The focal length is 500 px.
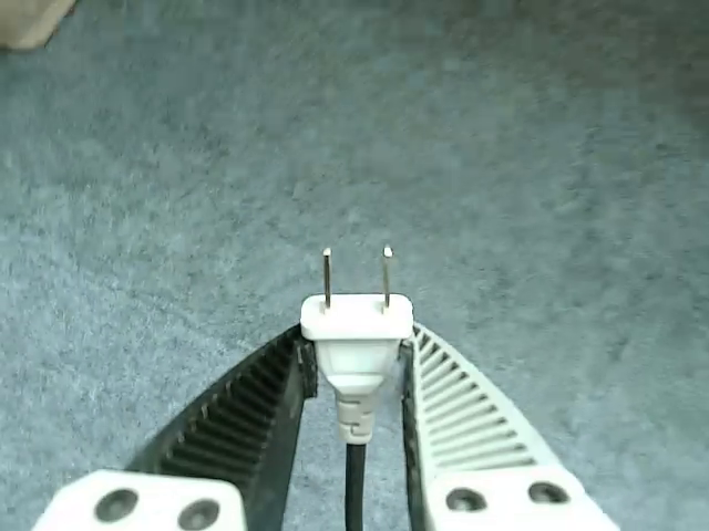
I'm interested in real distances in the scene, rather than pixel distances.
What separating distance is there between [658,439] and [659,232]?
0.094 m

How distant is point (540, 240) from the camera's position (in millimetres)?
234

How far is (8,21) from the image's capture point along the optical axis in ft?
0.826

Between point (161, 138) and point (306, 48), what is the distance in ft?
0.278

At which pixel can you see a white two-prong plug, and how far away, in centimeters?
[357, 319], 11.9 centimeters

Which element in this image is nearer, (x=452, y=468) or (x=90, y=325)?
(x=452, y=468)

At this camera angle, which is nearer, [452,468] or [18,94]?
[452,468]

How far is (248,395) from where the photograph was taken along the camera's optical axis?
0.101 m

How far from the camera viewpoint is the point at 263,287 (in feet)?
0.796

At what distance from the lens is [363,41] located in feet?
0.803

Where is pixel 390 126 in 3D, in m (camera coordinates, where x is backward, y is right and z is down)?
(-0.242, 0.017, -0.068)

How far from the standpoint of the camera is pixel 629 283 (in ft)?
0.756

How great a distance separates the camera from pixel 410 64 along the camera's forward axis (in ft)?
0.796

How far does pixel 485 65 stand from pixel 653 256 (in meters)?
0.118

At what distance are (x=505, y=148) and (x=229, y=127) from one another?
13.4 cm

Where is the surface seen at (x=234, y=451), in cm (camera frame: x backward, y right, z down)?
(-8.7, -2.1, 3.2)

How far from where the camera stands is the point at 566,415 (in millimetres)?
229

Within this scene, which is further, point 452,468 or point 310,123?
point 310,123
